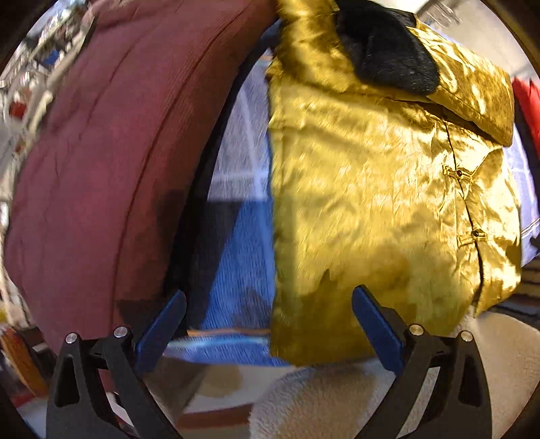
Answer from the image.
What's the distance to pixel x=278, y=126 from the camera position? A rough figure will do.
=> The distance from the camera to pixel x=278, y=126 is 18 cm.
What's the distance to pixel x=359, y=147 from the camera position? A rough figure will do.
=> The distance from the camera to pixel x=359, y=147 is 18 cm.
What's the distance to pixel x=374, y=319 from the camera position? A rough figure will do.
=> The distance from the camera to pixel x=374, y=319 is 9 cm.
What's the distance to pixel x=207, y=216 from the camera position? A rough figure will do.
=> The distance from the camera to pixel x=207, y=216 is 19 cm.
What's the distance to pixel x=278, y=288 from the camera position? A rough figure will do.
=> The distance from the camera to pixel x=278, y=288 is 17 cm.
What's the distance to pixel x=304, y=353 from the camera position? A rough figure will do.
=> The distance from the camera to pixel x=304, y=353 is 16 cm.
